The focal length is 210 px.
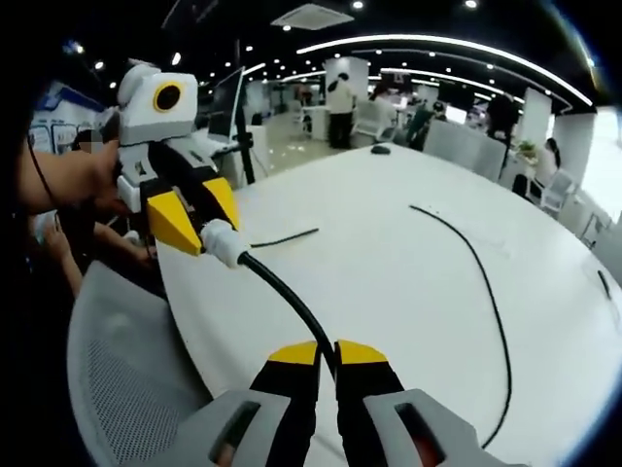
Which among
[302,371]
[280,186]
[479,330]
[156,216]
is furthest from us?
[280,186]

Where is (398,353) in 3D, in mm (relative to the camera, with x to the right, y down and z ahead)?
(102, 145, 226)

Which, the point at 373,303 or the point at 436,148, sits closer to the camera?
the point at 373,303

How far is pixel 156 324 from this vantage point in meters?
0.228

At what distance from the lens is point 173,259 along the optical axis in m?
0.367

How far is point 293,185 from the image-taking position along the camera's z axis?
1.978 feet

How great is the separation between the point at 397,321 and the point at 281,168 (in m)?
2.948

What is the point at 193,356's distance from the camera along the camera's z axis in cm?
21.7

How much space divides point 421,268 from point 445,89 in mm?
3797

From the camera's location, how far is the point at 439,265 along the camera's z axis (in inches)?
13.48

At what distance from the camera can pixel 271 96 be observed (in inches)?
183.60

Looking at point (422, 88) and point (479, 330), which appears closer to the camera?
point (479, 330)

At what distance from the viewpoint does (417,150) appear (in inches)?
88.96

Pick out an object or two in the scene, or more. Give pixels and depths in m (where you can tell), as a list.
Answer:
- gland [222,242]: 0.102 m
- cable [287,297]

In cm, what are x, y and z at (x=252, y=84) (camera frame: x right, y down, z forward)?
(-189.4, -438.7, 423.5)

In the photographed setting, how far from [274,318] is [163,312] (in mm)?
203

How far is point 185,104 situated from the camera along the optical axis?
121mm

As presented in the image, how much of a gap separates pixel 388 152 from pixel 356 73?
210.64 inches
